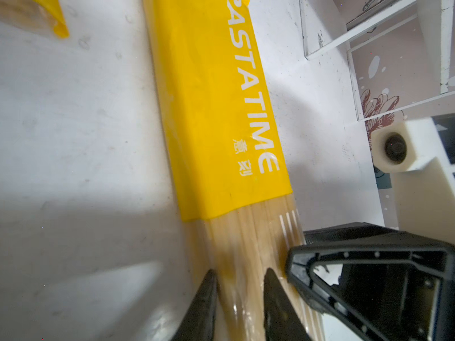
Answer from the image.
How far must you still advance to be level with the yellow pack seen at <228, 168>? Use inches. 1.4 inches forward.
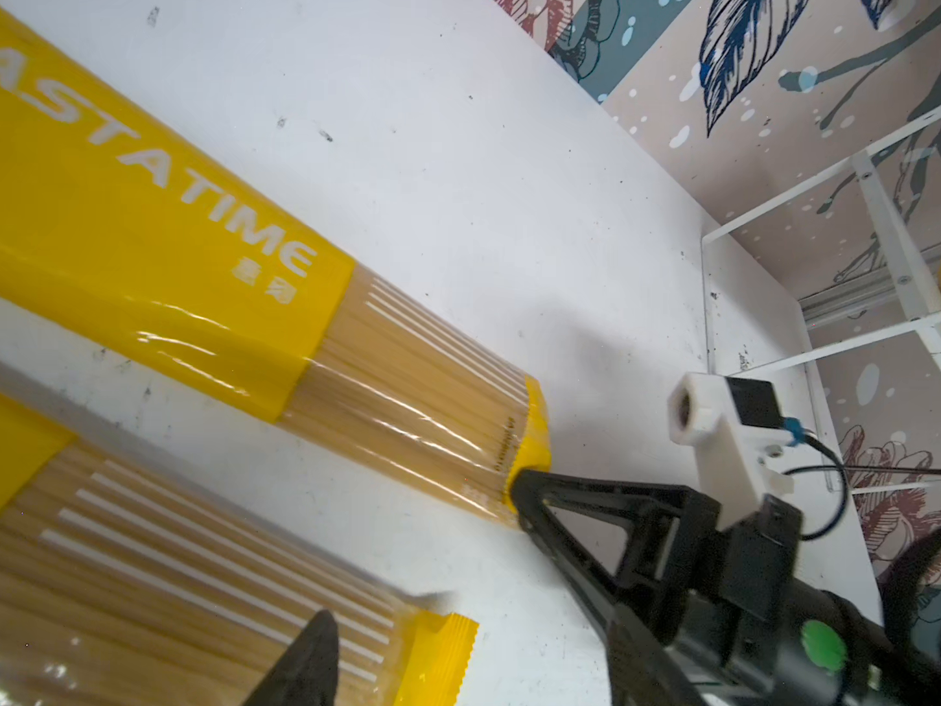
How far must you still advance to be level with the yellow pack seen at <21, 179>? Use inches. 3.4 inches forward.
